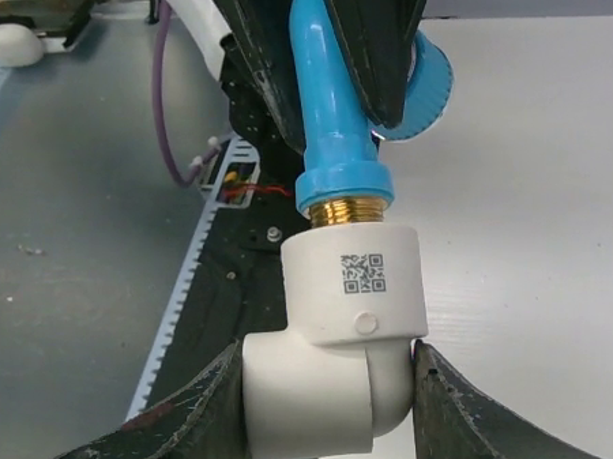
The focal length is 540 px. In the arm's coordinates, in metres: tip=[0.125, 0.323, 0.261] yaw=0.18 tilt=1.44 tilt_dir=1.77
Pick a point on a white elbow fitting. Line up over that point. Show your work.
White elbow fitting: at (330, 379)
Where the gripper would land: (336, 357)
Gap right in the image ≈ 0.001 m
Gap up in the image ≈ -0.013 m
Image right, in the arm's axes = (cos(yaw), sin(yaw)) = (cos(0.18), sin(0.18)) = (0.984, 0.179)
Image up, in the arm's axes = (-sin(yaw), cos(yaw)) = (-0.179, 0.984)
Move = gap right × image right + gap up × image up = 0.001 × (0.984, 0.179) + (-0.013) × (-0.179, 0.984) = (0.003, -0.013) m
New position = tip + move = (0.125, 0.323) + (0.003, -0.013) = (0.128, 0.310) m
Length of the move = √(0.003² + (-0.013)²) = 0.013 m
Lined up already (within 0.02 m)? 0.013 < 0.02, so yes
